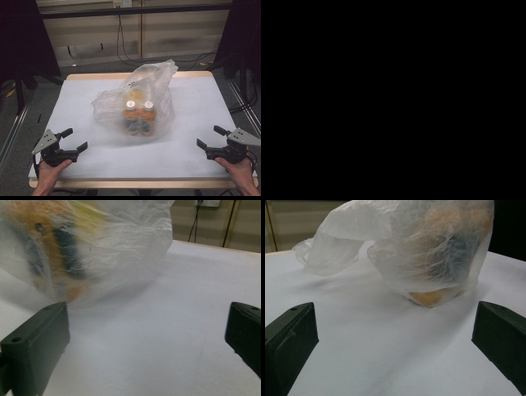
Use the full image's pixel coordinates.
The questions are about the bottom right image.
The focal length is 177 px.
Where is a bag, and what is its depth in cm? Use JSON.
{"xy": [417, 245], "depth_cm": 16.9}
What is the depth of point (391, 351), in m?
0.204
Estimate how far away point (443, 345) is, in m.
0.219
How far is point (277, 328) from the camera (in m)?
0.068
